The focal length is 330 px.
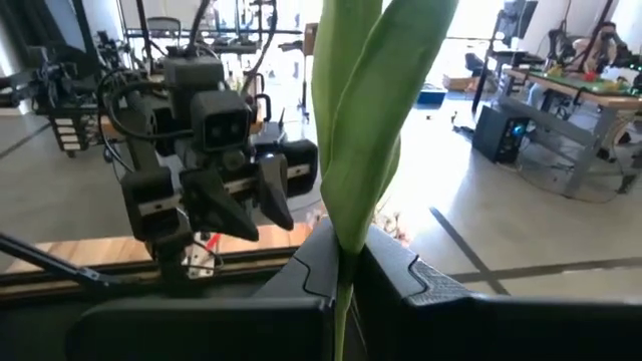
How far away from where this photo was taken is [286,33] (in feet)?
14.081

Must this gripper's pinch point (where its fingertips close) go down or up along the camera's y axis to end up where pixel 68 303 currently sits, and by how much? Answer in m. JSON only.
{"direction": "down", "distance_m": 0.233}

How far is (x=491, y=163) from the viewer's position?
3360mm

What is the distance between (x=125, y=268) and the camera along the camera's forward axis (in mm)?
707

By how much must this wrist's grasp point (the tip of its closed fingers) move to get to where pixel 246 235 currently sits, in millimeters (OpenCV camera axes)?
(-70, 29, 160)

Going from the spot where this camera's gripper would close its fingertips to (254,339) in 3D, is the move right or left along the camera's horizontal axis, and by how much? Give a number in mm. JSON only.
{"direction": "left", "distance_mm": 17}

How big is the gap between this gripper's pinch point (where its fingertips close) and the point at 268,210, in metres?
0.204

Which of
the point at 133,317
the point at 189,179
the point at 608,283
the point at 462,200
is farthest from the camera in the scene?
the point at 462,200

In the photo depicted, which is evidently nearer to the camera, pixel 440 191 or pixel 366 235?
pixel 366 235

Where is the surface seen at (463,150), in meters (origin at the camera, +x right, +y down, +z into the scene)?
(1.625, -0.300, 3.626)

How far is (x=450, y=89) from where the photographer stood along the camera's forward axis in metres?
5.201

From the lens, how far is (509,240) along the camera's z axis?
2254mm

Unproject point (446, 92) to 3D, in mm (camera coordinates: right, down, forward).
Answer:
(2046, -1353, 5168)

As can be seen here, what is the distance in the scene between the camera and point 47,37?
363.4cm

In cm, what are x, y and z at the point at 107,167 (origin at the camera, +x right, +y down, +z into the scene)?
(-183.2, -8.6, 282.1)

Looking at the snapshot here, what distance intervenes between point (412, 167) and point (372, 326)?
3.247 m

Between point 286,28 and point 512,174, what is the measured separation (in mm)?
3225

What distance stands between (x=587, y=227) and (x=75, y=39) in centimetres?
546.8

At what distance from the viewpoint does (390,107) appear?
7.3cm

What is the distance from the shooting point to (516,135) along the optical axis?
10.529 ft

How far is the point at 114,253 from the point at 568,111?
367.7 centimetres

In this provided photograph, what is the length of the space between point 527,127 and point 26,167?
4.586 m

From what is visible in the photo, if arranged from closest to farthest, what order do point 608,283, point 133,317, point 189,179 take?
point 133,317
point 189,179
point 608,283

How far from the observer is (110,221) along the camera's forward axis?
217.5 cm

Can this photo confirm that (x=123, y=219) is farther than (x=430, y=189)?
No

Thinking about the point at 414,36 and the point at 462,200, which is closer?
the point at 414,36

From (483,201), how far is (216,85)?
2.796 metres
